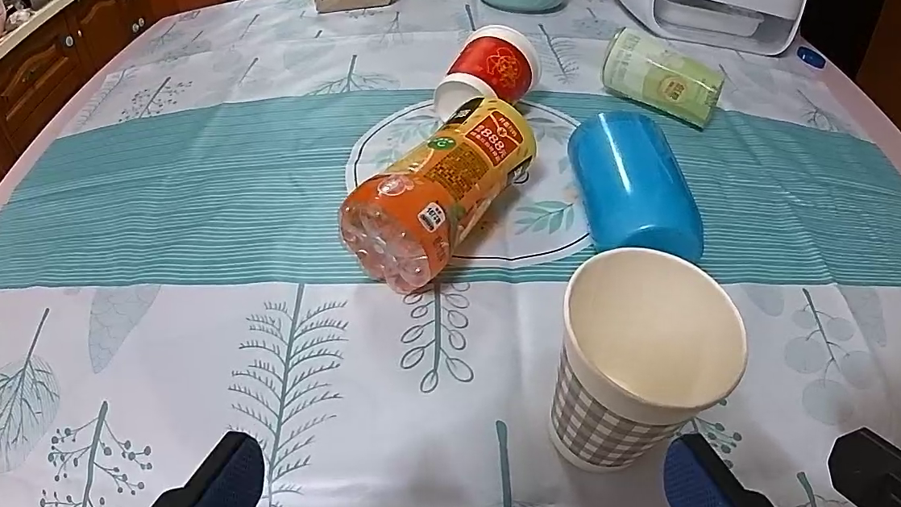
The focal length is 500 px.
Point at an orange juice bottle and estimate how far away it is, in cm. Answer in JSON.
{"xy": [404, 221], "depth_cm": 23.6}
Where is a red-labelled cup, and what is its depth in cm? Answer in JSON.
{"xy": [499, 64], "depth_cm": 34.4}
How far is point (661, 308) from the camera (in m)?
0.194
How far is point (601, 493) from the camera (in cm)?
21.0
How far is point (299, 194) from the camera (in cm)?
33.3
